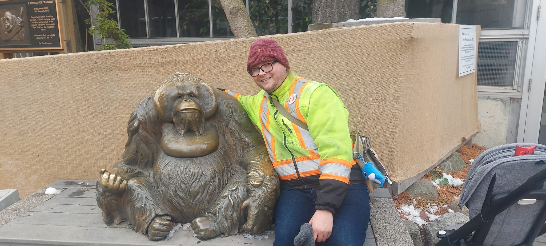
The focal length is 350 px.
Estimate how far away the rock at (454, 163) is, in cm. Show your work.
Edge pixels: (444, 172), (462, 158)
Physical size ~ 26.0 cm
Size in pixels = sqrt((462 - 444)**2 + (172 - 158)**2) = 23 px
Distance from the camera = focal length * physical size / size in pixels = 350 * 26.0 / 23 = 395.7 cm
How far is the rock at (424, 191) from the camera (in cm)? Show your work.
Edge pixels: (405, 189), (438, 197)
Physical size ~ 33.6 cm
Size in pixels = sqrt((438 - 405)**2 + (197 - 189)**2) = 34 px
Distance from the camera = focal length * physical size / size in pixels = 350 * 33.6 / 34 = 345.9 cm
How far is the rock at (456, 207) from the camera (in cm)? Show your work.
Edge pixels: (447, 203), (468, 215)
Physical size ~ 23.2 cm
Size in pixels = sqrt((468 - 447)**2 + (215 - 203)**2) = 24 px
Distance from the camera = focal length * physical size / size in pixels = 350 * 23.2 / 24 = 338.3 cm
